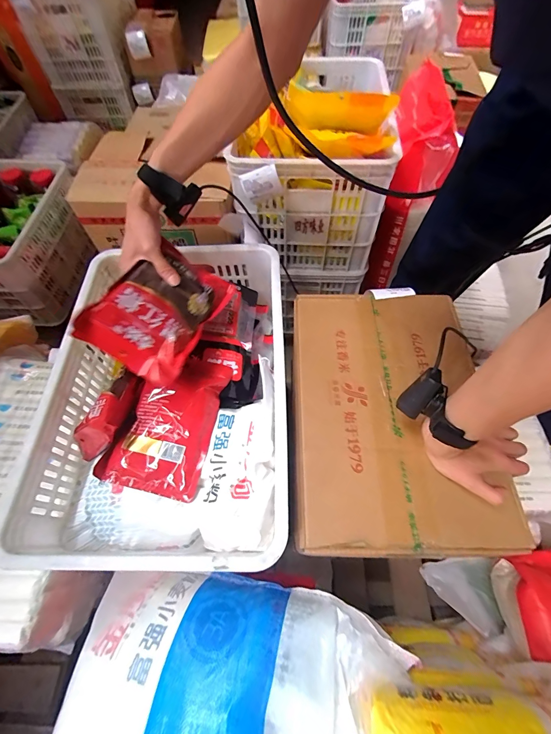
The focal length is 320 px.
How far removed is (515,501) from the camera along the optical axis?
0.432 metres

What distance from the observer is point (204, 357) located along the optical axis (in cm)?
57.8

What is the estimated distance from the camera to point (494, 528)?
1.385 feet

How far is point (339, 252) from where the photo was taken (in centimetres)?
82.6

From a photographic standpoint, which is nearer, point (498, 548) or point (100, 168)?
point (498, 548)

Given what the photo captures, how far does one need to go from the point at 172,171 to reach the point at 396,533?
0.583m

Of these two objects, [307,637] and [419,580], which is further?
[419,580]

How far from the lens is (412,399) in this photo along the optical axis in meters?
0.422

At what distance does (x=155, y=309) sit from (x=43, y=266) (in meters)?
0.897

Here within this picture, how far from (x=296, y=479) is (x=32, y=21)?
2.279m

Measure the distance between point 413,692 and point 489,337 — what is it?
0.936 m

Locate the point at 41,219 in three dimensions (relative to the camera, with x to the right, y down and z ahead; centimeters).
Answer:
(-79.7, -50.1, 109.2)

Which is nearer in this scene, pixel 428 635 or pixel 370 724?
pixel 370 724

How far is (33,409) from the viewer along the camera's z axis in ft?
2.180

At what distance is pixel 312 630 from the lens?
437 mm

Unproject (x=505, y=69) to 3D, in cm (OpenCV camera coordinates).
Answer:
(34.3, -44.2, 47.7)

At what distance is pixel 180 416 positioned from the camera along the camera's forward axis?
0.515 m

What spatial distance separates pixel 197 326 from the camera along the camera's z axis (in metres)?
0.517

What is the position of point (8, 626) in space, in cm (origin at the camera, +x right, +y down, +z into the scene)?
(-42.4, 41.2, 50.9)

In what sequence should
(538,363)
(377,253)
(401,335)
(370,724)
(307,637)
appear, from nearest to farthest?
(538,363) < (370,724) < (307,637) < (401,335) < (377,253)

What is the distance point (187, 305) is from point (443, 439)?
40.9cm

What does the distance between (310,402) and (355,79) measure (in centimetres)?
99.3

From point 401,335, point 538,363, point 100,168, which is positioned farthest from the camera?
point 100,168
